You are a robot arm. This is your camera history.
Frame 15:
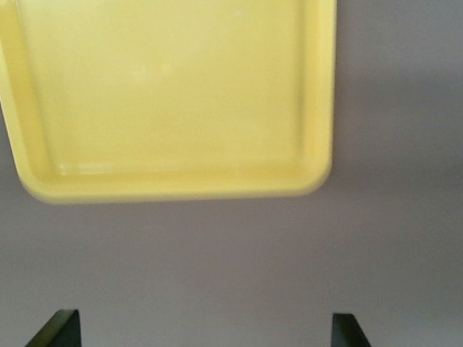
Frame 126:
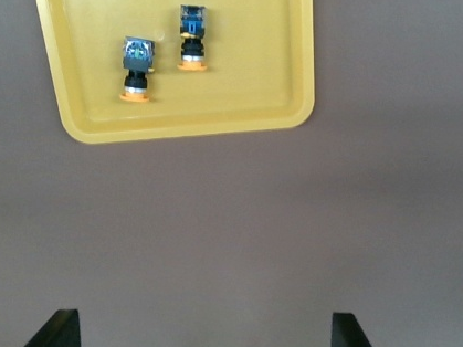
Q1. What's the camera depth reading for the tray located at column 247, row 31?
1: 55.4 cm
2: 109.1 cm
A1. 1

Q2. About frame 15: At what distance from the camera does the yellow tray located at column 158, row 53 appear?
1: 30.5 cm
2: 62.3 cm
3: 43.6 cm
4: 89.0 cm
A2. 3

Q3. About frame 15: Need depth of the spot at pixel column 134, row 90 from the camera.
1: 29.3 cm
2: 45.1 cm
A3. 2

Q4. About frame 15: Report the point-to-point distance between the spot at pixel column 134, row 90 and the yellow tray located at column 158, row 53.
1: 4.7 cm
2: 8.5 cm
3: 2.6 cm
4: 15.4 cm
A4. 1

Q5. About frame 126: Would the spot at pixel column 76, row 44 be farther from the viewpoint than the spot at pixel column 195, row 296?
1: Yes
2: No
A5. 2

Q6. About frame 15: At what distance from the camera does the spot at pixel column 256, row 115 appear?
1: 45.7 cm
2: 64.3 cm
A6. 1

